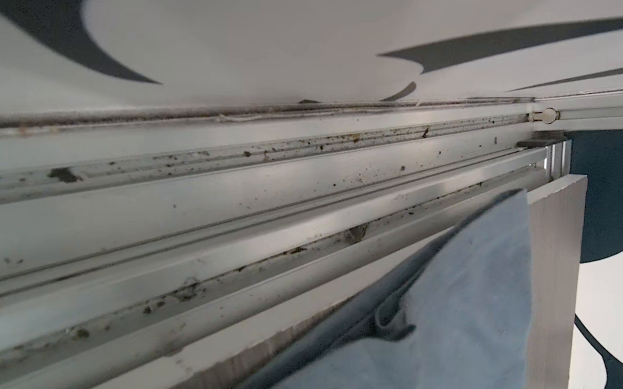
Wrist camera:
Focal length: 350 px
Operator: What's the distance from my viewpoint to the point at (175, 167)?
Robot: Around 15.7 cm.
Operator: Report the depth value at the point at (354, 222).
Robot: That's 17.3 cm.
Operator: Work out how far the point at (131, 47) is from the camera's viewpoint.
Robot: 9.1 cm or so.
